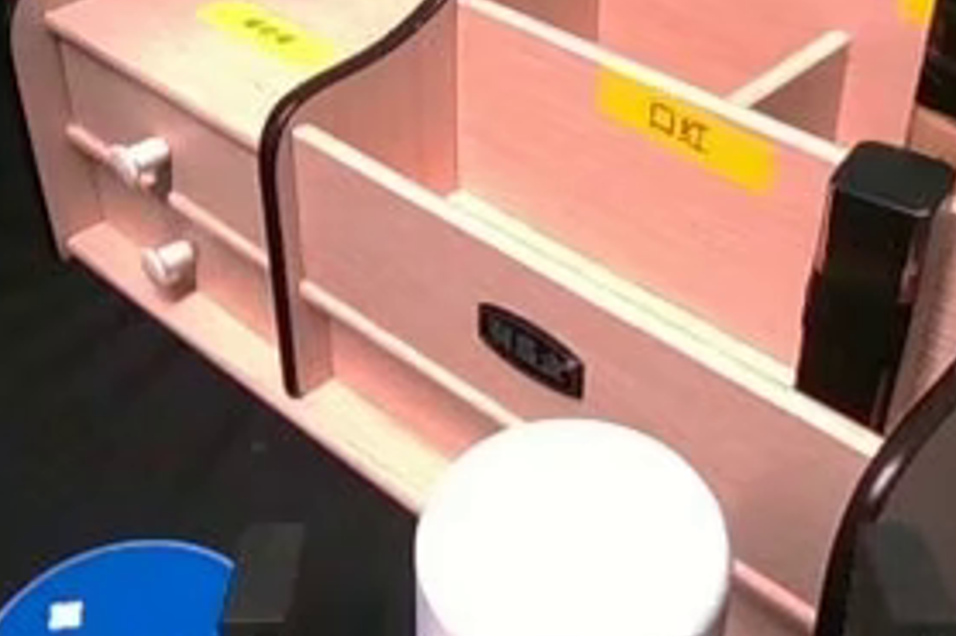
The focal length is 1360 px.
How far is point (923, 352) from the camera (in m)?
0.279
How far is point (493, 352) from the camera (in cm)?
30.0
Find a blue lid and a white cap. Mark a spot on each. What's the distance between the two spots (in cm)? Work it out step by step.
Blue lid: at (132, 603), depth ≈ 24.8 cm
White cap: at (576, 555), depth ≈ 14.6 cm
Difference in the image plane ≈ 8.7 cm
Depth difference = 24.8 - 14.6 = 10.2 cm
Total distance = √(difference in the image plane² + depth difference²) = √(8.7² + 10.2²) = 13.4 cm
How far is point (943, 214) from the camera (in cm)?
24.9
